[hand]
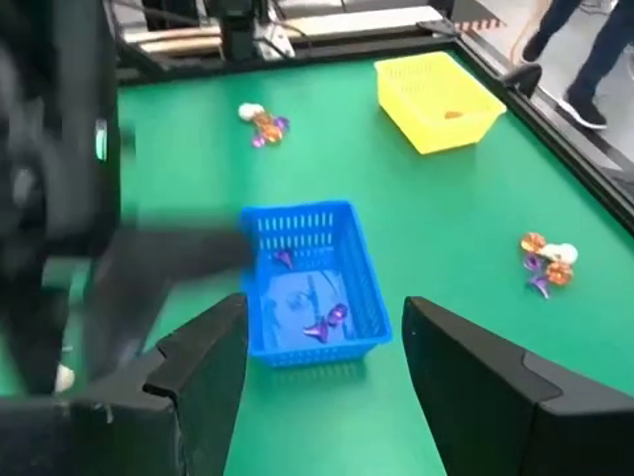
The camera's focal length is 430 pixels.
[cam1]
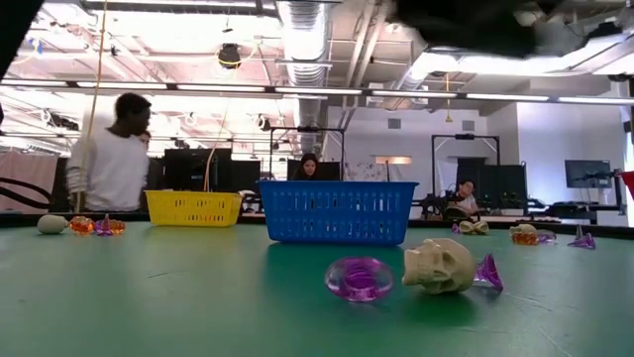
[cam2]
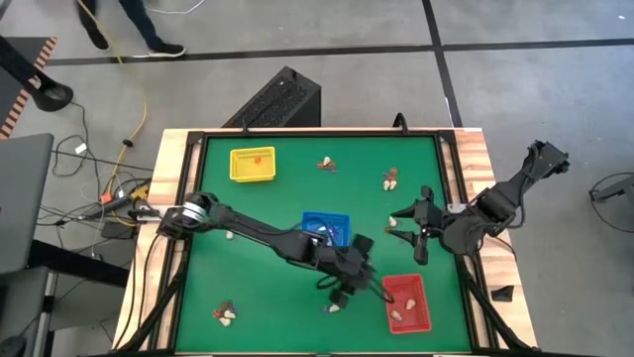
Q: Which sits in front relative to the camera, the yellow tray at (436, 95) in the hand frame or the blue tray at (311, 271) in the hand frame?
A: blue tray
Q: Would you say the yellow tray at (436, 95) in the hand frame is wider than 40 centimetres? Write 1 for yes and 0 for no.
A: 0
